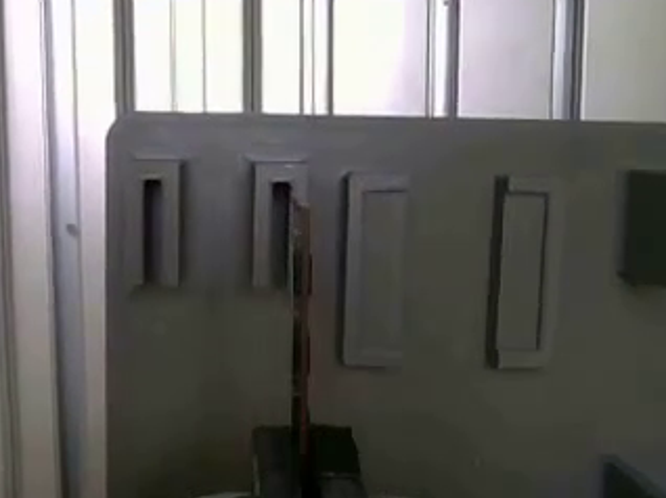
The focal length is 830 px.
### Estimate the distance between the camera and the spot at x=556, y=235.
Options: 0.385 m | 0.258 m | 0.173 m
0.258 m

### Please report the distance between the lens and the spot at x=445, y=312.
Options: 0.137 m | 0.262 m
0.262 m

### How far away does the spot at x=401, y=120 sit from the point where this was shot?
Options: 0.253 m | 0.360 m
0.253 m

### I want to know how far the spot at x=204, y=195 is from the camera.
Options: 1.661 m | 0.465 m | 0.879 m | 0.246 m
0.246 m

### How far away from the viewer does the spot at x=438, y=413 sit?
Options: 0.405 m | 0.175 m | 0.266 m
0.266 m

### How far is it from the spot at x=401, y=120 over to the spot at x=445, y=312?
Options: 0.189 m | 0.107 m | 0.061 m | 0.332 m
0.061 m

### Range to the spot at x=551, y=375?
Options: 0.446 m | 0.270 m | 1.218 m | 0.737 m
0.270 m

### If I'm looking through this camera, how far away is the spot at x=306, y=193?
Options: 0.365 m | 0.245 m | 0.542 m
0.245 m

